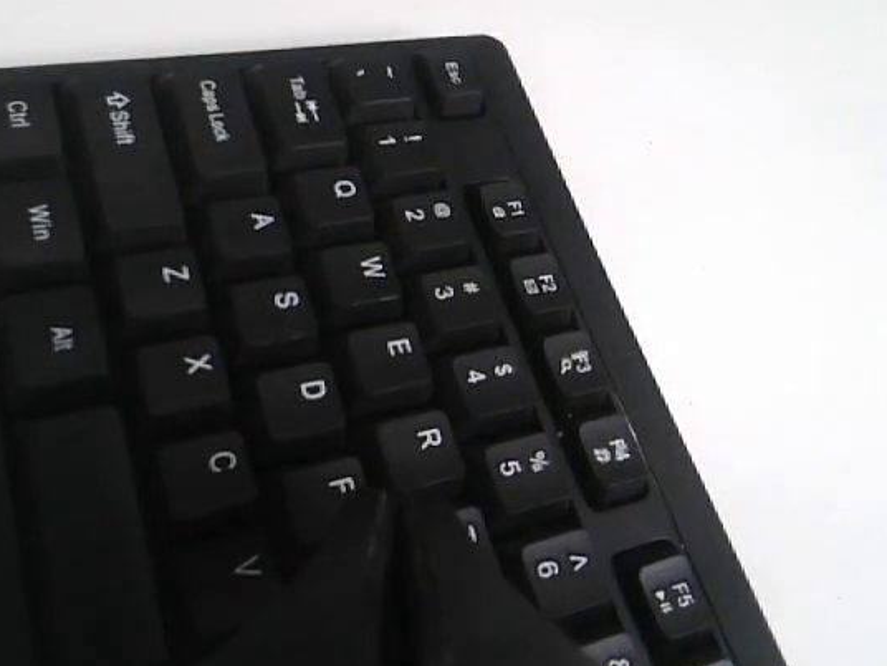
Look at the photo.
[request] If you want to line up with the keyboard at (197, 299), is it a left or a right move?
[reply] Left.
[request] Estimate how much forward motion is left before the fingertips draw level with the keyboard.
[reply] 4.5 cm.
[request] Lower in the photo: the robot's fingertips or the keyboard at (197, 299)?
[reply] The robot's fingertips.
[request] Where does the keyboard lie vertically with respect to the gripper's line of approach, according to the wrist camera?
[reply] 3.1 cm up.
